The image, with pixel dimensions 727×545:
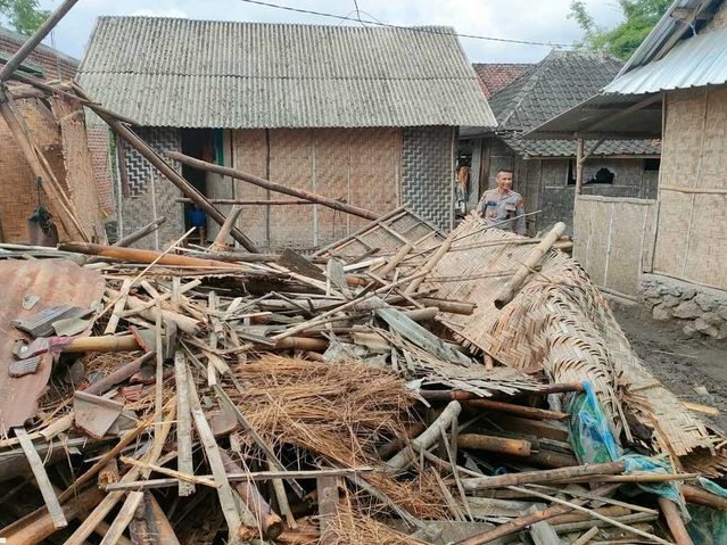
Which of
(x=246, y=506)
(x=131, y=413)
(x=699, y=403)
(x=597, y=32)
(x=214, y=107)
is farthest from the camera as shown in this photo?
(x=597, y=32)

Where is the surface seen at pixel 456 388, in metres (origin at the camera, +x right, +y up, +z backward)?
(0.56, -0.70, -3.41)

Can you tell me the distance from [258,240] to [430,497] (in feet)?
30.7

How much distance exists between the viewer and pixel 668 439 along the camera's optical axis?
126 inches

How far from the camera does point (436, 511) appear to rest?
2.83 metres

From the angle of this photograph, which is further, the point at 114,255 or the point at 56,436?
the point at 114,255

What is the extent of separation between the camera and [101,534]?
8.39 feet

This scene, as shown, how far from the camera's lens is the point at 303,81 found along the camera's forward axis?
12344mm

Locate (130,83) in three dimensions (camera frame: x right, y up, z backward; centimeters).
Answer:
(-464, 377, -1163)

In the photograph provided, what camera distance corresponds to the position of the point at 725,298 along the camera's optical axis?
728 centimetres

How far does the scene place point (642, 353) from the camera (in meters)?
7.33

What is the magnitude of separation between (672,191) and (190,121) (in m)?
8.51

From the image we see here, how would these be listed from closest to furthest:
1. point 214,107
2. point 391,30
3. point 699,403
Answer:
point 699,403
point 214,107
point 391,30

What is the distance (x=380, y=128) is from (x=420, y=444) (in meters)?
9.44

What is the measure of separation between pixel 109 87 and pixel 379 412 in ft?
35.0

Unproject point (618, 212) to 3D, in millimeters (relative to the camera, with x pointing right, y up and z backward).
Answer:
(4262, 1008, -9380)

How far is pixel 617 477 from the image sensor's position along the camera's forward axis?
293 centimetres

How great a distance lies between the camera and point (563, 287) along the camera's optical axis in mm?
4333

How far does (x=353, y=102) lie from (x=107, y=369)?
952 cm

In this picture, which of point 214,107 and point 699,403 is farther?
point 214,107

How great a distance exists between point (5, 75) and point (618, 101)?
8392 mm

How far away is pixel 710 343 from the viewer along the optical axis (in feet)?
24.6

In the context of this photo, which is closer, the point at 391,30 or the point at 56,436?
the point at 56,436
